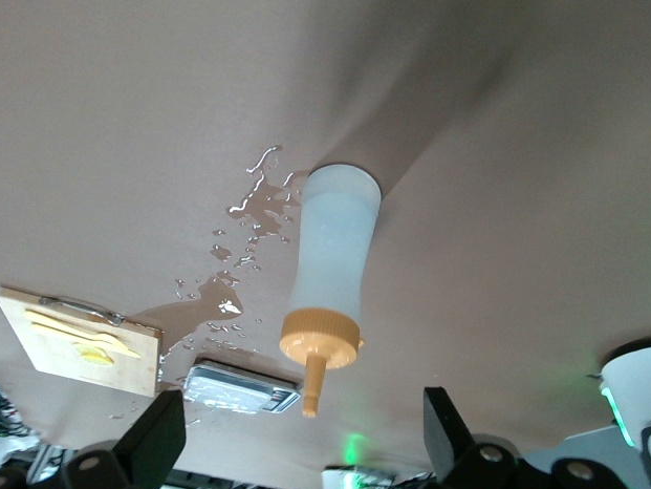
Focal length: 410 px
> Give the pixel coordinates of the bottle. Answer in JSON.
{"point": [331, 264]}
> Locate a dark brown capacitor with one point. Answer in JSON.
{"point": null}
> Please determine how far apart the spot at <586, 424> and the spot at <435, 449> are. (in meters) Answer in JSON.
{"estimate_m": 0.806}
